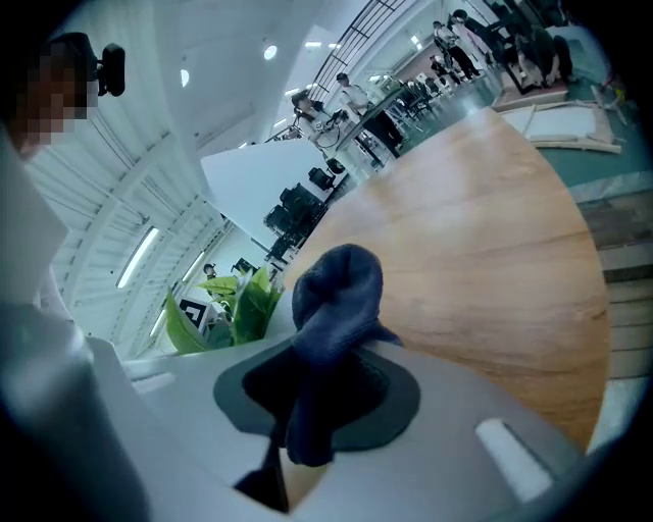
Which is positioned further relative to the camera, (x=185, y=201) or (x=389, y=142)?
(x=185, y=201)

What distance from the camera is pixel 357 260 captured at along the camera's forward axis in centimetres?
8.4

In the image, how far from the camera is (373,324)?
0.083m

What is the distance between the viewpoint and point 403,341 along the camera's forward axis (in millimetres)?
160

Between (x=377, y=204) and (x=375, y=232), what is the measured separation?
16.0 cm

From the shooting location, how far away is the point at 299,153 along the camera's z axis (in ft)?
15.603

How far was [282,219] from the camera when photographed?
10.884 feet

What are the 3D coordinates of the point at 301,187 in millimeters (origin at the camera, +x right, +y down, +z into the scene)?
(-552, -1756, 3648)

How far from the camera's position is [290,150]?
4579mm

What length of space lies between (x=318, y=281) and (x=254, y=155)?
518.3 cm

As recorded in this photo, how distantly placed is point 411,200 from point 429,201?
59mm

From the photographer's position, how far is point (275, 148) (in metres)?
4.299

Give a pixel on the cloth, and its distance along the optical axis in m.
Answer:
[332,307], 0.083 m

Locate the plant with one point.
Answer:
(248, 317)

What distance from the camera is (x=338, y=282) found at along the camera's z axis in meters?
0.085

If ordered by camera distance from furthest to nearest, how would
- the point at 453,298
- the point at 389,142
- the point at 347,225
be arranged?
1. the point at 389,142
2. the point at 347,225
3. the point at 453,298

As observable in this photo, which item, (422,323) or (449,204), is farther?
(449,204)

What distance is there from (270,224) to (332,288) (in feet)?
11.581

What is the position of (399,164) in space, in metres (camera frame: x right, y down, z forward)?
(0.311, -0.380, 0.540)
